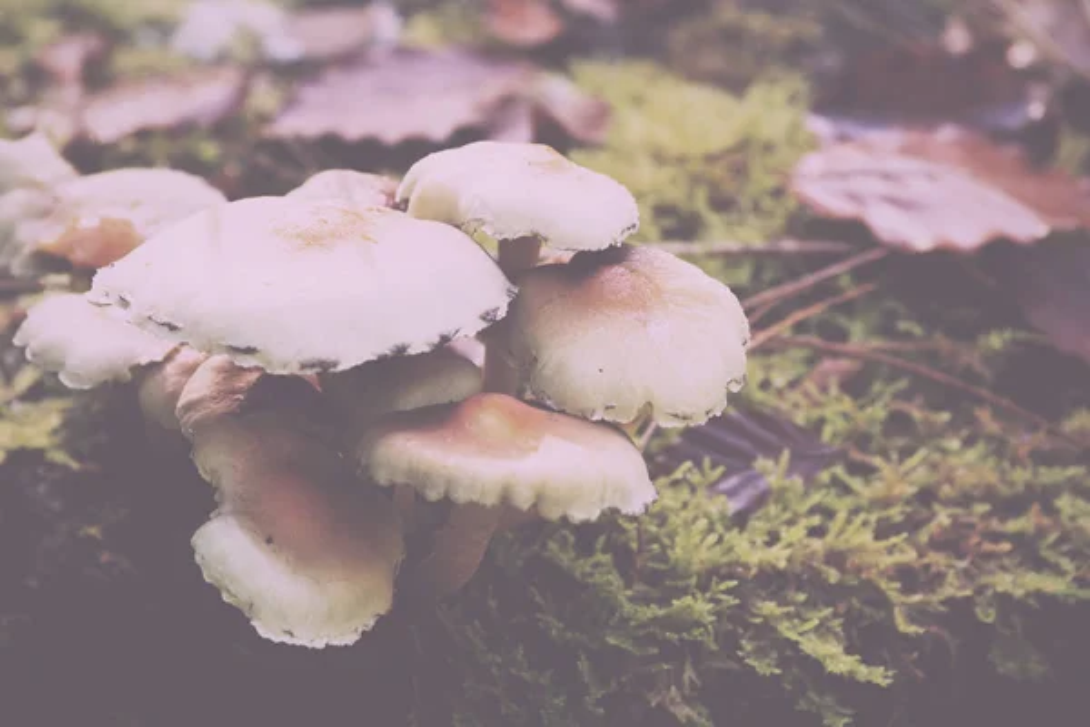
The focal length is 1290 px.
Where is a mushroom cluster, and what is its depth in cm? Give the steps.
Pixel: (398, 371)
Edge pixels: (33, 360), (747, 328)
Span in the image = sqrt((747 - 33)^2 + (360 - 328)^2) = 715 px
Real span: about 9.4 cm
Distance = focal length * real span / span in the image = 1290 * 9.4 / 715 = 17.0 cm
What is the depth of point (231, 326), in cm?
15.6
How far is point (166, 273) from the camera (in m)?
0.161
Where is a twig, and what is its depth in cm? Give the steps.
Pixel: (921, 373)
Edge pixels: (769, 340), (1081, 442)
Span in the image = sqrt((1081 - 769)^2 + (442 - 340)^2) = 328 px
Real span: about 6.0 cm
Distance = focal length * real span / span in the image = 1290 * 6.0 / 328 = 23.6 cm
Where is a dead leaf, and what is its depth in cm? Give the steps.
Pixel: (436, 100)
Edge pixels: (287, 104), (596, 100)
Span in the image = sqrt((596 - 287)^2 + (104 - 100)^2) = 309 px
Real span: about 6.8 cm
Distance = focal length * real span / span in the image = 1290 * 6.8 / 309 = 28.4 cm
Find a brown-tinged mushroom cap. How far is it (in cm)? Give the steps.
Pixel: (307, 284)
Edge pixels: (93, 284), (511, 288)
Span in the image = sqrt((511 - 93)^2 + (288 - 284)^2) = 418 px
Real span: about 5.2 cm
Distance = focal length * real span / span in the image = 1290 * 5.2 / 418 = 16.0 cm
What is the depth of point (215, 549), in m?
0.164
